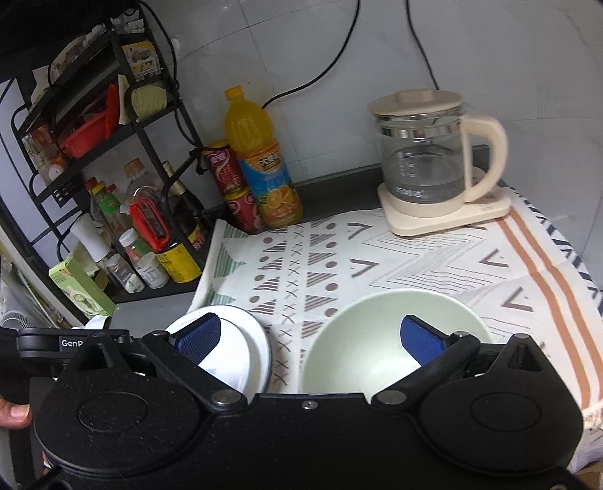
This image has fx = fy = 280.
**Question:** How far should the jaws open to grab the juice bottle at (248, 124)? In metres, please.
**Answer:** My estimate is 0.074 m.

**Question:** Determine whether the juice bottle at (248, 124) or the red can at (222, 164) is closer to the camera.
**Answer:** The closer one is the juice bottle.

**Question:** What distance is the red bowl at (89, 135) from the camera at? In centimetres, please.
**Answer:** 31.9 cm from the camera.

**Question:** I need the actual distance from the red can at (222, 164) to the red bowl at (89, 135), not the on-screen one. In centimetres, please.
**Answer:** Just about 25.8 cm.

